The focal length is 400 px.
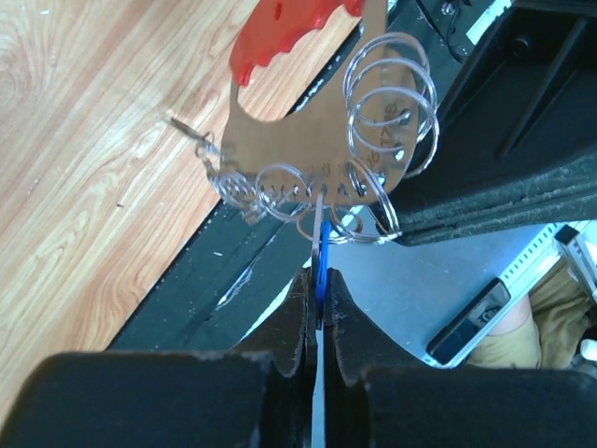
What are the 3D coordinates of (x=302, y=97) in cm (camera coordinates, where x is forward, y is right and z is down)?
(32.9, 0.4, -10.3)

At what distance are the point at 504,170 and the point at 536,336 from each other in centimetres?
95.4

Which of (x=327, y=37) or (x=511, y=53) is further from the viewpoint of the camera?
(x=327, y=37)

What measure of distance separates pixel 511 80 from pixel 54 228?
31.0cm

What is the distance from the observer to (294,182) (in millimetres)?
124

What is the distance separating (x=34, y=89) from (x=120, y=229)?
11.3 cm

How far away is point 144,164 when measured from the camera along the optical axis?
306 mm

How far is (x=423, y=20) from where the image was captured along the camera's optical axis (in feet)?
1.087

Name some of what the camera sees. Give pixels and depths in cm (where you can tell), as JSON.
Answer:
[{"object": "flat metal plate", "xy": [322, 141]}, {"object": "red fob", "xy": [280, 33]}, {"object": "key", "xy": [321, 257], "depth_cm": 11.5}]

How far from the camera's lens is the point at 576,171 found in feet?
0.309

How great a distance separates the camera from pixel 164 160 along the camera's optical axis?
1.020 ft

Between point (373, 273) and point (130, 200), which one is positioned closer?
point (130, 200)

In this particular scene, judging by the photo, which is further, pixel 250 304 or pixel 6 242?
pixel 250 304

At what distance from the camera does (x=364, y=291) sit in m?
0.493

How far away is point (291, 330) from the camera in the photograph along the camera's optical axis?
0.287 ft

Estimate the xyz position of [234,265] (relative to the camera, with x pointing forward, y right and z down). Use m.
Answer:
(0.385, -0.060, 0.039)

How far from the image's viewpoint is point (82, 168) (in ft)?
0.950

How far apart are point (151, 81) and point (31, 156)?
0.301ft
